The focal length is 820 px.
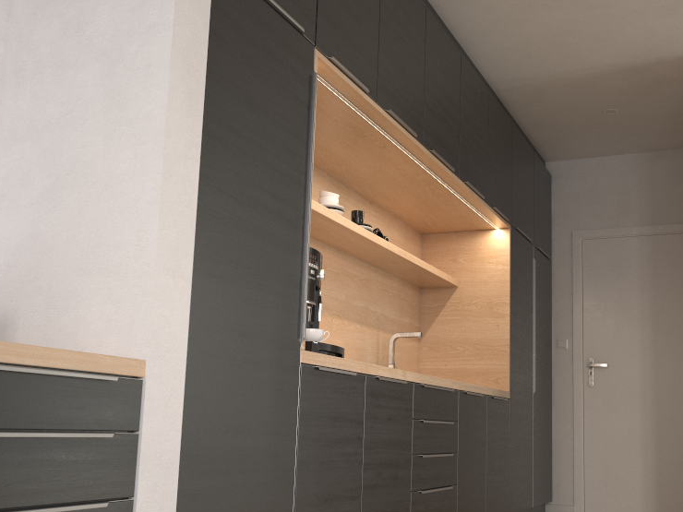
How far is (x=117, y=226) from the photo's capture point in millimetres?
2102

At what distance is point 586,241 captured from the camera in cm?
613

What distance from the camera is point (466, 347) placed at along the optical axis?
16.7 feet

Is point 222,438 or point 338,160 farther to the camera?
point 338,160

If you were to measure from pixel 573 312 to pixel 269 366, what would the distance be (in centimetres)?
408

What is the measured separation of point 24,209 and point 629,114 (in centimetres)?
425

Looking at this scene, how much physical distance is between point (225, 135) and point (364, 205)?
230 centimetres

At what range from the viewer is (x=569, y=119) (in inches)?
217

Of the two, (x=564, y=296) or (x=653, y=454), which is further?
(x=564, y=296)

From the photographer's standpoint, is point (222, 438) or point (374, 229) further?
point (374, 229)

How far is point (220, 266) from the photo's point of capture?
2276 millimetres

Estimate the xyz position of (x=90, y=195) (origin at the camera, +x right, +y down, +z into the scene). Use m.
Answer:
(-0.65, -0.16, 2.16)

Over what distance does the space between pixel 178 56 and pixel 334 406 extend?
130cm

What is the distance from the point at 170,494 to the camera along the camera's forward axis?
202 centimetres

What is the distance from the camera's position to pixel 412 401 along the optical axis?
3.49 metres

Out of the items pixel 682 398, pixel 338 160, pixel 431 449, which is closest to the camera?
pixel 431 449

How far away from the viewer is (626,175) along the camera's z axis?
6097mm

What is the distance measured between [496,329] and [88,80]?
3.37 m

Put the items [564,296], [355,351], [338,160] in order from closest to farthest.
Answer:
[338,160] < [355,351] < [564,296]

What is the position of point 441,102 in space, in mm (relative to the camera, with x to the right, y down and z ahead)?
(494, -753, 4053)

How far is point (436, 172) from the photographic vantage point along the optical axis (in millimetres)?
4108

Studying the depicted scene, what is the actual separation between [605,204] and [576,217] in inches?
9.3

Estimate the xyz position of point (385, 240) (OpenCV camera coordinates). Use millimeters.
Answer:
(225, -79, 4184)
